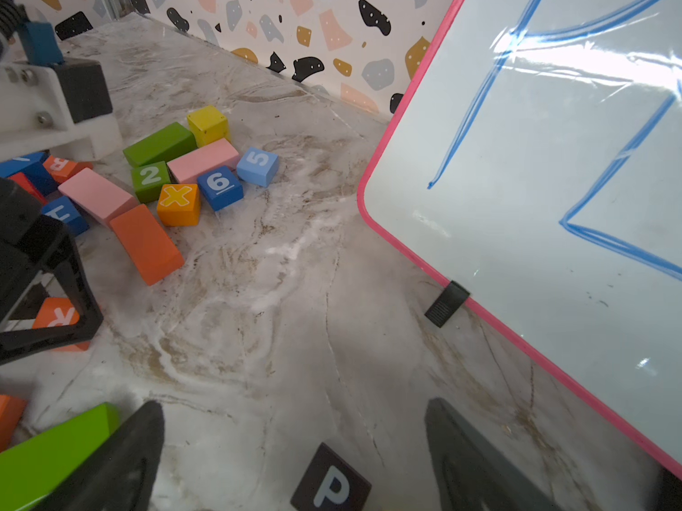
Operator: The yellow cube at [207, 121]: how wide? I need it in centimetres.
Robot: ~3.6 centimeters
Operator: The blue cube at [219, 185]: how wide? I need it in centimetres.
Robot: ~3.1 centimeters
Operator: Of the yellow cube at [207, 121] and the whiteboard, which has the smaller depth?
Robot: The whiteboard
